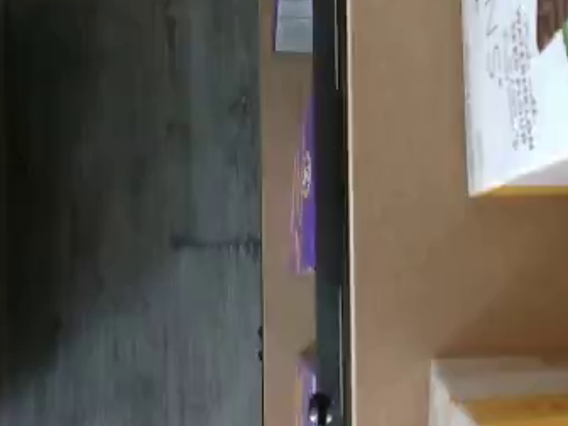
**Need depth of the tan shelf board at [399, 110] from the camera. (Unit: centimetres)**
25.0

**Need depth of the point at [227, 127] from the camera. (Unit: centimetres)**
98.3

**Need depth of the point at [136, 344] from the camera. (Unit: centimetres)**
96.1

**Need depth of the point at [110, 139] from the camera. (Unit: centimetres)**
97.8

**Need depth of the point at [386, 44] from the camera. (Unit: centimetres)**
25.1

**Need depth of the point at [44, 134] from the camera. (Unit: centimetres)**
97.6

